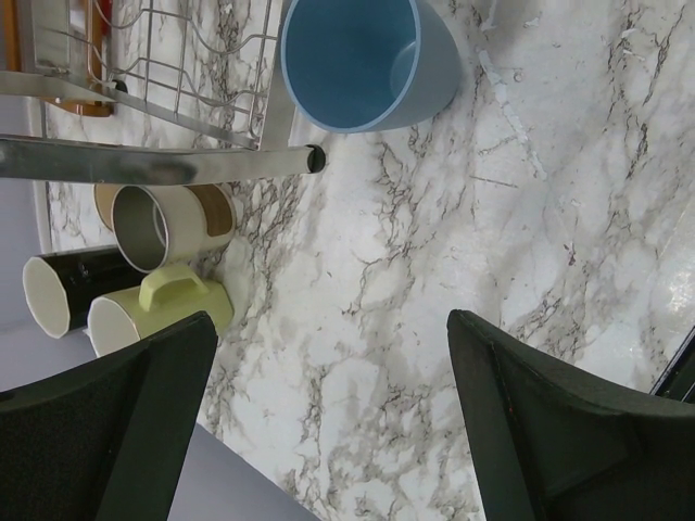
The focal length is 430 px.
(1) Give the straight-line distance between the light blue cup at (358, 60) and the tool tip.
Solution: 18.7 centimetres.
